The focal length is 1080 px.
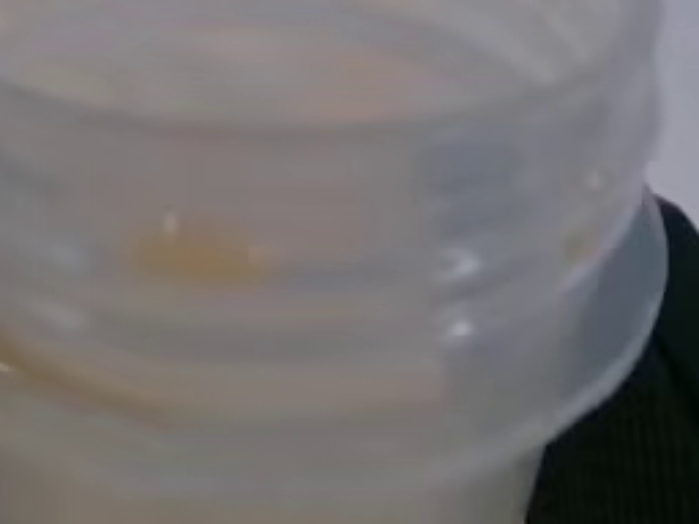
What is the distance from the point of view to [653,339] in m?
0.074

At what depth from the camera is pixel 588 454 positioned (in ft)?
0.254

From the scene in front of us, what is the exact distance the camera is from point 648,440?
0.073 metres

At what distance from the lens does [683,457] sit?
7.1 cm

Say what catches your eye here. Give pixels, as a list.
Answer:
- clear container (244, 255)

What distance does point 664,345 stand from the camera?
0.074 metres

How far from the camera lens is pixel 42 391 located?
0.066m

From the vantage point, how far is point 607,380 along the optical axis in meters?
0.074
